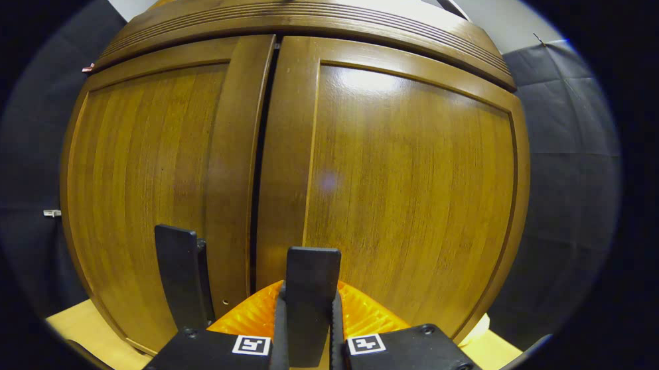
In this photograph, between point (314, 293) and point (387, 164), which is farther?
point (387, 164)

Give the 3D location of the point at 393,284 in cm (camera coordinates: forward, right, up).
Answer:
(14.8, 5.4, -8.9)

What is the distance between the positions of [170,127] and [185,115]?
1.6cm

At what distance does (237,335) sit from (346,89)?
0.17 meters

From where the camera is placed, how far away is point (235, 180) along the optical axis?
128 mm

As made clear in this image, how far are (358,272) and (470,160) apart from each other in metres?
0.14

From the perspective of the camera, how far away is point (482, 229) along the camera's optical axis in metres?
0.15

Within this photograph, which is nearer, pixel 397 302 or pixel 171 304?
pixel 171 304

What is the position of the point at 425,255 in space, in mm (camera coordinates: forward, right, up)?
(149, 78, -63)

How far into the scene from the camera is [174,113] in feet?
0.40

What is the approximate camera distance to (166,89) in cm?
11.8

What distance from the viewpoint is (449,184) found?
0.15m

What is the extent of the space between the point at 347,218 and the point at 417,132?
0.09 m

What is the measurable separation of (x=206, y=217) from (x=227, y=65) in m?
0.13

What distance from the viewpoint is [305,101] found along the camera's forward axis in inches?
5.17

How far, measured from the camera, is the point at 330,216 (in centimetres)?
13.9

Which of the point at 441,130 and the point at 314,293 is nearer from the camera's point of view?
the point at 314,293

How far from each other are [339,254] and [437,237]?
9.2 cm

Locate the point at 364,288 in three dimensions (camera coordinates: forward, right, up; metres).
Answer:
(0.146, 0.029, -0.091)

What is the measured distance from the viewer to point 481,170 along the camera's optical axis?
0.15 meters

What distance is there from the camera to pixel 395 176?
0.469ft
